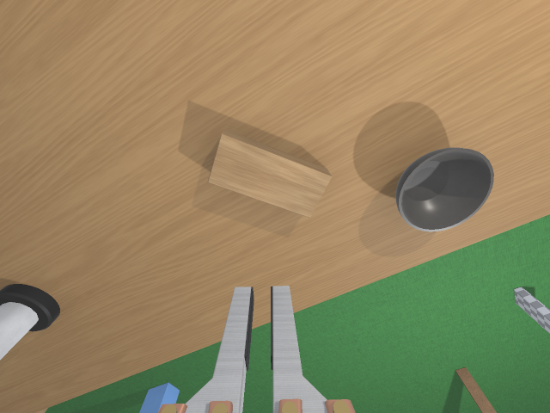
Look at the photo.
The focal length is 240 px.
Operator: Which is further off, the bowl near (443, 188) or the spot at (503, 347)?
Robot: spot at (503, 347)
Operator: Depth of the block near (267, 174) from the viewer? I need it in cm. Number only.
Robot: 26.1
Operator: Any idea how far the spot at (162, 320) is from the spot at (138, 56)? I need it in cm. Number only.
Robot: 39.5
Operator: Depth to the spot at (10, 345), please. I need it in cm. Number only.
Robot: 33.8
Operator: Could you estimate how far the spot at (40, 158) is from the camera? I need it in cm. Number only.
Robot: 28.1
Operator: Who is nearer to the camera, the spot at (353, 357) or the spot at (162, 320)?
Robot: spot at (162, 320)
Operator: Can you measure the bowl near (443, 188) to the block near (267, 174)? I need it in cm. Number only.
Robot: 22.4
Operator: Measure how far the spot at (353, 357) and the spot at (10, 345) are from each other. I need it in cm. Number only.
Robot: 200.6
